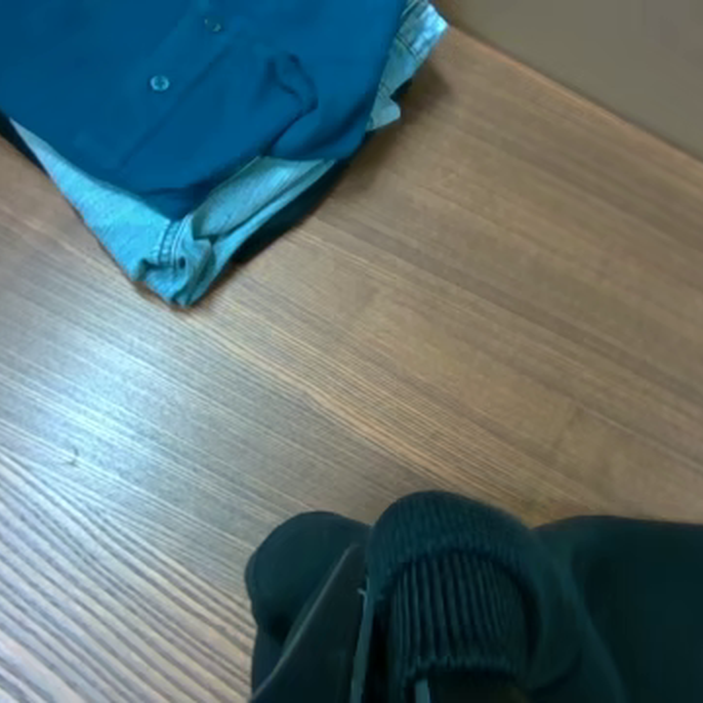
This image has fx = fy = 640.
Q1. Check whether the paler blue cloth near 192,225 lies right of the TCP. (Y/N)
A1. N

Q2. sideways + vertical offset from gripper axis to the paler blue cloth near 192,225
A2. 132 mm to the left, 34 mm down

